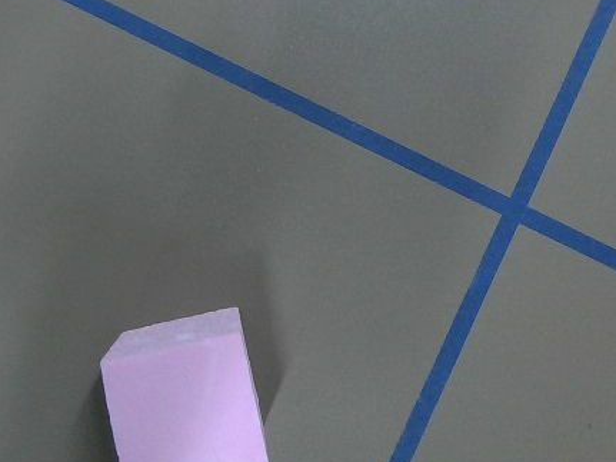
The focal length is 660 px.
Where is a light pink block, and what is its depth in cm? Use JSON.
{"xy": [179, 381], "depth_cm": 27.6}
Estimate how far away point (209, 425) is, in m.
0.275
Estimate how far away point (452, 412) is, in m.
0.339
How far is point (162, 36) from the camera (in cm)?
34.8
